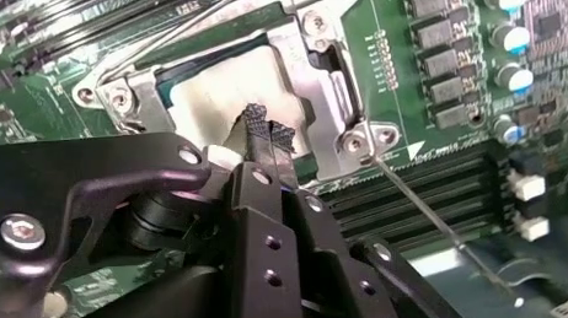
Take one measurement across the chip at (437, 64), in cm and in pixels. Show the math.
True span ≈ 1.1 cm
Endpoints: (424, 68), (457, 59)
Span in pixels = sqrt((457 - 424)^2 + (68 - 59)^2) = 34 px
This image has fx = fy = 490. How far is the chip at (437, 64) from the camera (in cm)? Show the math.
Depth = focal length * true span / span in pixels = 490 * 1.1 / 34 = 15.9 cm
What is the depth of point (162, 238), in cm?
10.9
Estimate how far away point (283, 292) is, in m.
0.079
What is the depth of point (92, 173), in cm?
9.0
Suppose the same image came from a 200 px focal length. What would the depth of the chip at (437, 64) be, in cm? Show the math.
Depth = focal length * true span / span in pixels = 200 * 1.1 / 34 = 6.5 cm
